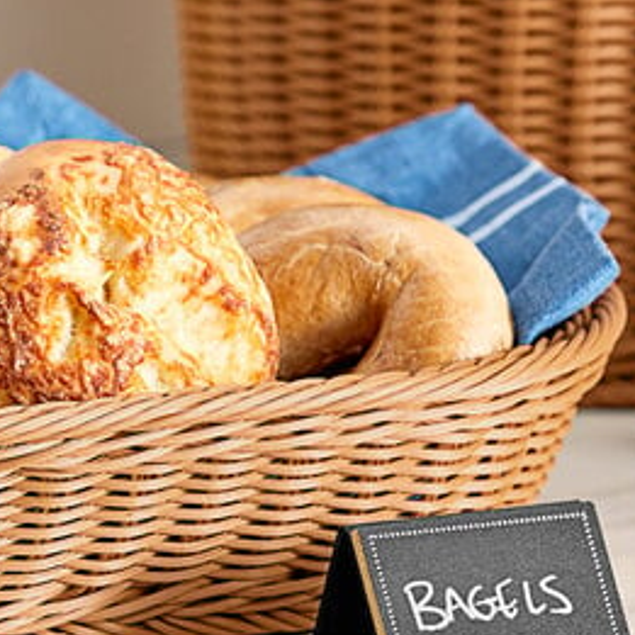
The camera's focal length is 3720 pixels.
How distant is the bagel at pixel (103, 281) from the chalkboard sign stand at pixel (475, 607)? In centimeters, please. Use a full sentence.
The distance separating the chalkboard sign stand at pixel (475, 607) and the bagel at pixel (103, 281) is roughly 15.0 cm.
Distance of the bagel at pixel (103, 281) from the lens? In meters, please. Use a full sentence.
Seen from the camera, the bagel at pixel (103, 281) lies at a depth of 1.125 m.
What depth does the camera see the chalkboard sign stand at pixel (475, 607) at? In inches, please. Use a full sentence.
From the lens, the chalkboard sign stand at pixel (475, 607) is about 44.5 in away.
